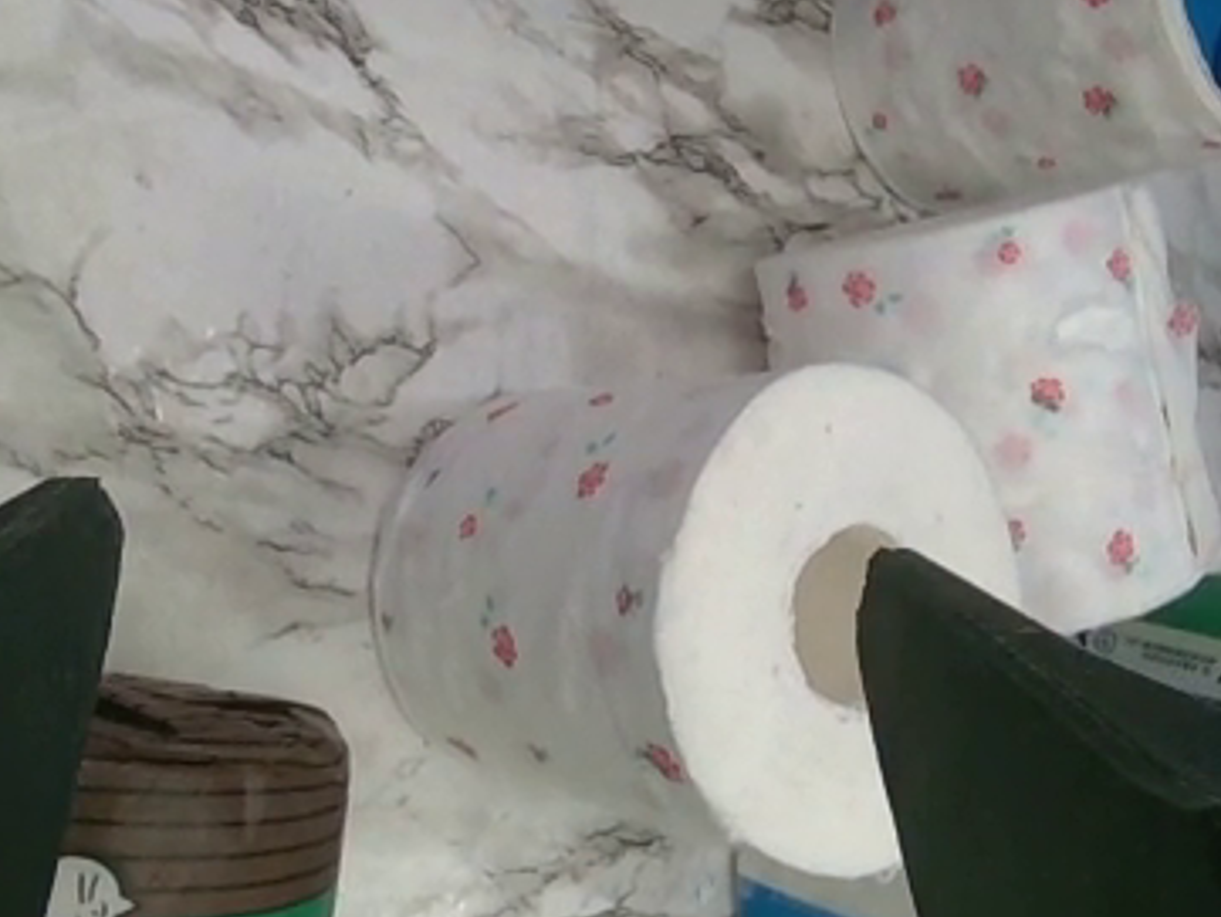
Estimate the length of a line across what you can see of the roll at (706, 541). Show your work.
Physical size ≈ 9.7 cm
Endpoints: (610, 803), (766, 378)
Apparent size = √((766 - 610)² + (803 - 378)²) = 453 px
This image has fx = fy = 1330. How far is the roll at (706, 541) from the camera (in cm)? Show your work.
Depth = focal length · physical size / apparent size = 1330 · 9.7 / 453 = 28.5 cm
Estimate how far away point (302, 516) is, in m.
0.331
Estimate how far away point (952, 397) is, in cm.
34.9
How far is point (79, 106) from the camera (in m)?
0.304
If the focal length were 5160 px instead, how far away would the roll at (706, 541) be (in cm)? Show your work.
Depth = focal length · physical size / apparent size = 5160 · 9.7 / 453 = 110.5 cm
